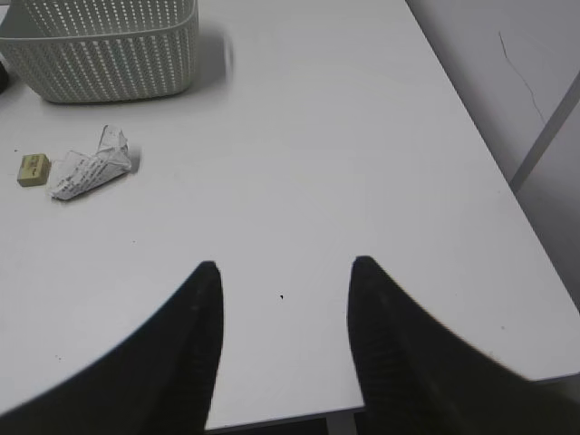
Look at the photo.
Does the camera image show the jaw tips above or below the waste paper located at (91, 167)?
below
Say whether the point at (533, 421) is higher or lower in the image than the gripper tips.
lower
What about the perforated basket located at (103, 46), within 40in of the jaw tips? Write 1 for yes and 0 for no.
1
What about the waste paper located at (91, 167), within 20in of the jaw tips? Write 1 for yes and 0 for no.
1
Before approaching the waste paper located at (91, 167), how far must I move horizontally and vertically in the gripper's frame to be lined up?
left: 7.0in / down: 2.7in
